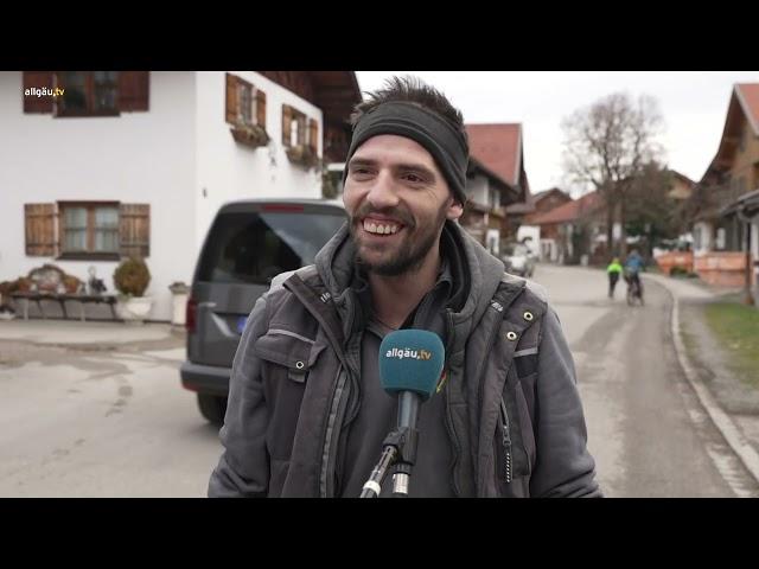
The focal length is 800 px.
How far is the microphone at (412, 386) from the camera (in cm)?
163.9
